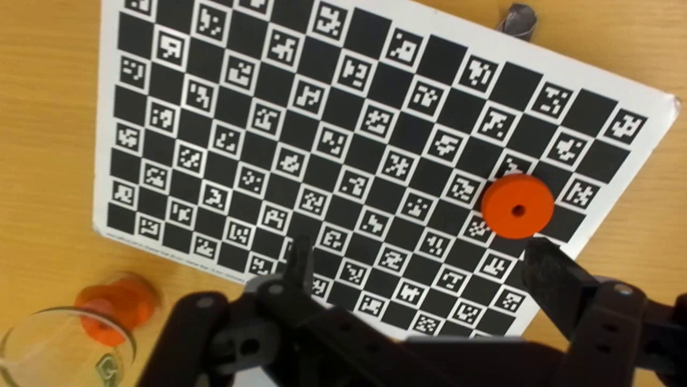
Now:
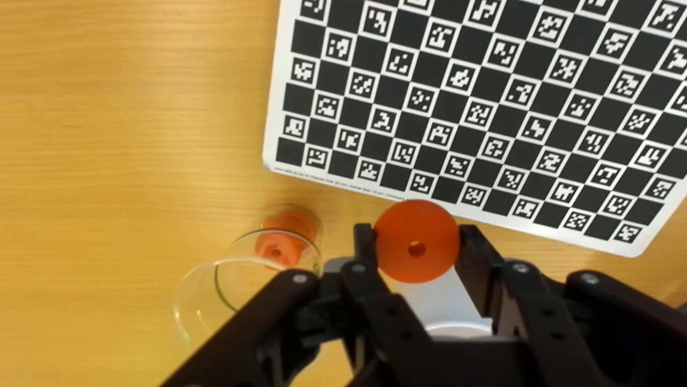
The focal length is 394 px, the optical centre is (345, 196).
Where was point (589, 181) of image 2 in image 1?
[435, 285]
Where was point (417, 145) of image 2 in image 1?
[252, 227]
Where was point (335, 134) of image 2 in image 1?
[166, 206]
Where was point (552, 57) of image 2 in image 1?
[383, 153]
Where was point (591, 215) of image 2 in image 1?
[441, 320]
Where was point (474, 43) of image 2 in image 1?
[301, 129]
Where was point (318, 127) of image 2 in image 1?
[148, 197]
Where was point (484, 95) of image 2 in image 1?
[317, 184]
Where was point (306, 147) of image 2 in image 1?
[137, 215]
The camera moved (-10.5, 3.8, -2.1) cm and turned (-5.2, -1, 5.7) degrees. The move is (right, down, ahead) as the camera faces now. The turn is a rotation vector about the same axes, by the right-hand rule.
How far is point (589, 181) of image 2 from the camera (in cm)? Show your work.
Same point in image 1: (435, 285)
Lens distortion: small
Without the rotation = (435, 285) rotated by (5.2, 1, -5.7) degrees = (447, 239)
Shift in x = 447 - 589 = -142 px
Pixels from centre = 447 - 345 = 102 px
Depth = (focal length · move right - pixels from centre · move ahead) / shift = (394 · (-10.5) - 102 · (-2.1)) / (-142) = (-4137 - (-214.2)) / (-142) = -3922.8 / (-142) = 27.6 cm
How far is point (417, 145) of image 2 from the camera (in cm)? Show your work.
Same point in image 1: (252, 227)
Lens distortion: small
Without the rotation = (252, 227) rotated by (5.2, 1, -5.7) degrees = (261, 200)
Shift in x = 261 - 417 = -156 px
Pixels from centre = 261 - 345 = -84 px
Depth = (focal length · move right - pixels from centre · move ahead) / shift = (394 · (-10.5) - (-84) · (-2.1)) / (-156) = (-4137 - 176.4) / (-156) = -4313.4 / (-156) = 27.6 cm
